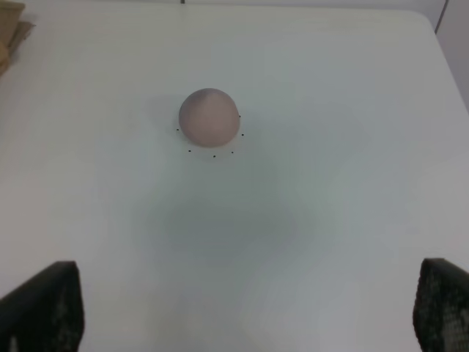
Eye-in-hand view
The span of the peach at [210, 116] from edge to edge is 0.07 m.
